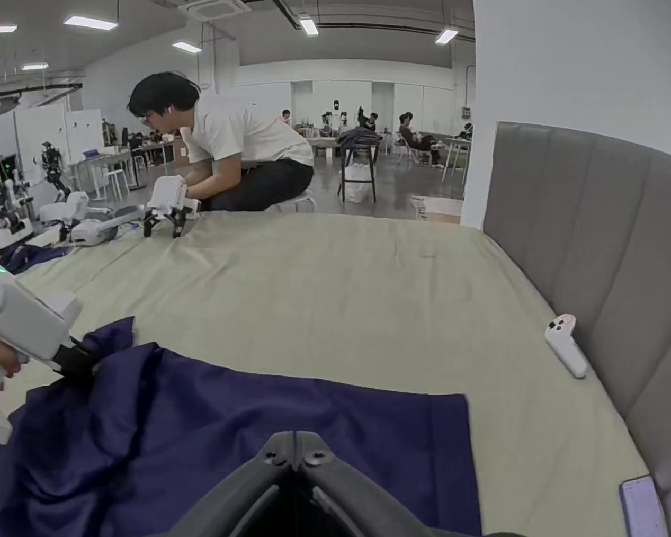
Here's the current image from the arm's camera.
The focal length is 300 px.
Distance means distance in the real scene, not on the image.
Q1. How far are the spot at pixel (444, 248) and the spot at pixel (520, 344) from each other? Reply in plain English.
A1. It comes to 399 millimetres.

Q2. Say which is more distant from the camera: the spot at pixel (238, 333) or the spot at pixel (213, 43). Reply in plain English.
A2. I think the spot at pixel (213, 43).

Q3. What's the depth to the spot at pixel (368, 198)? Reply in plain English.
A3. Roughly 3225 millimetres from the viewpoint.

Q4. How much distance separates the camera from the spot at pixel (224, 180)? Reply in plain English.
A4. I'd estimate 1071 millimetres.

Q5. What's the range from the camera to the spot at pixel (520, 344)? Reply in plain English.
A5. The depth is 450 millimetres.

